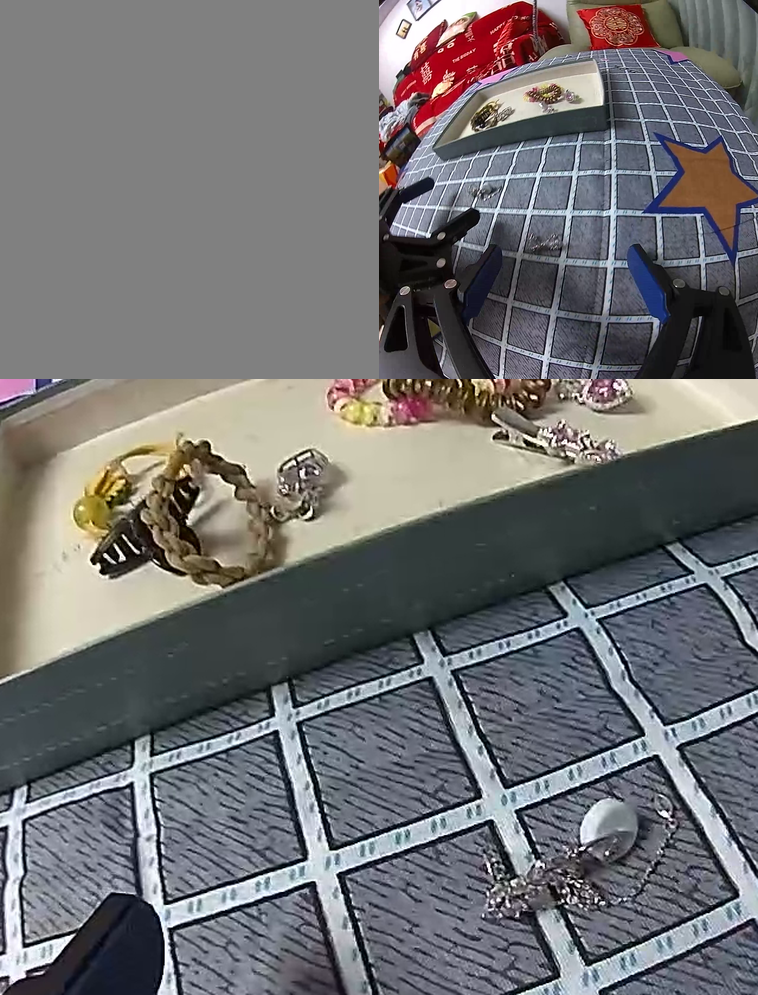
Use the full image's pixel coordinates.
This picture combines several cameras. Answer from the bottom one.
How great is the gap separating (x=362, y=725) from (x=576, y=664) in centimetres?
5.3

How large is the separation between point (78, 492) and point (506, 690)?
0.687 feet

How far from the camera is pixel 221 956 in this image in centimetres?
14.1

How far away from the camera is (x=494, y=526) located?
17.2cm

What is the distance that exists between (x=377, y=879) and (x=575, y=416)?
0.186 meters

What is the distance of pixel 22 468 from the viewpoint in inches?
12.06

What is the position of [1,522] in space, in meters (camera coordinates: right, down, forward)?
(-0.156, -0.067, 0.267)

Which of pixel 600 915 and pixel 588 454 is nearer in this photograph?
pixel 600 915

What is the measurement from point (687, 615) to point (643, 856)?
0.069 m

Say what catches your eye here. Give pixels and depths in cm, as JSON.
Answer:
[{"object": "white pendant", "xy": [610, 828], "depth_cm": 13.3}, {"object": "grey tray", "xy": [340, 592], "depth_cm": 17.2}]

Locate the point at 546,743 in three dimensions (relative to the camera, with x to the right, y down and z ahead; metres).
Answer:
(0.037, 0.013, 0.159)

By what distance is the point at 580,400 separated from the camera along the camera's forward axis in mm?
252

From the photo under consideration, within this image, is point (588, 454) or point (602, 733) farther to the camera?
point (588, 454)

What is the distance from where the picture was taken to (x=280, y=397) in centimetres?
30.1

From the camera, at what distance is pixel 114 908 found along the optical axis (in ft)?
0.340

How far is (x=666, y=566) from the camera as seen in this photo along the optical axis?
19.1 centimetres

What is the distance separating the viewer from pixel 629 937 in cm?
12.6

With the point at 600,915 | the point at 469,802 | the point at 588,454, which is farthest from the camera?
the point at 588,454
